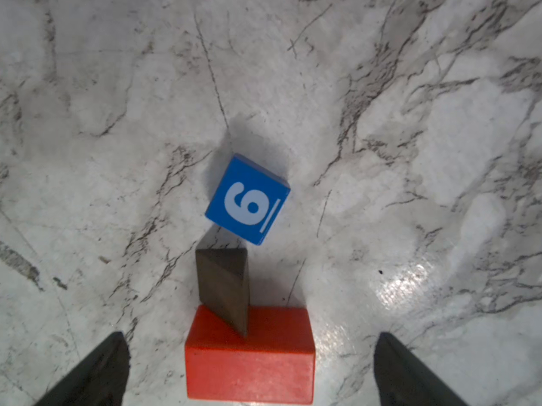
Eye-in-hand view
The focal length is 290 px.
Query: Robot gripper question: is the light blue block at (251, 193) within 10 cm of the fingertips in a straight line?
Result: yes
Query: Ignoring left and right, is the light blue block at (251, 193) up or down from the orange block at (260, 367) in the picture?
Result: up
